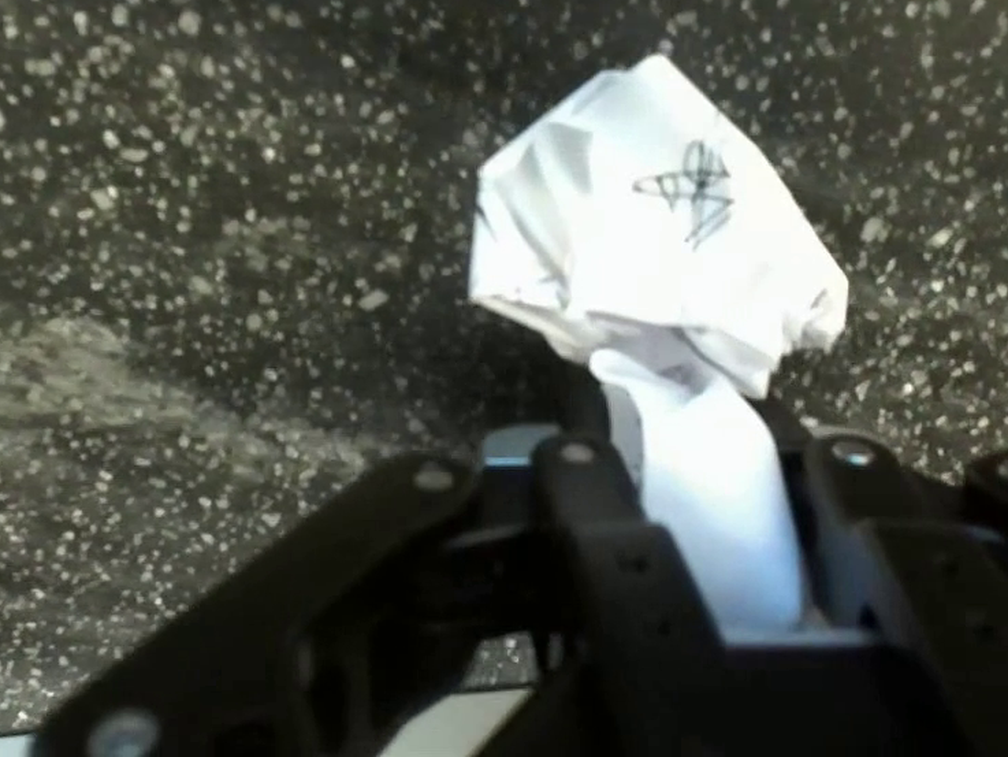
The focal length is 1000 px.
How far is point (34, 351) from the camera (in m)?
0.181
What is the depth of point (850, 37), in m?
0.152
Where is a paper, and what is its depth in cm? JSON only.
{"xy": [654, 259], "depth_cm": 14.7}
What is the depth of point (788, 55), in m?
0.153
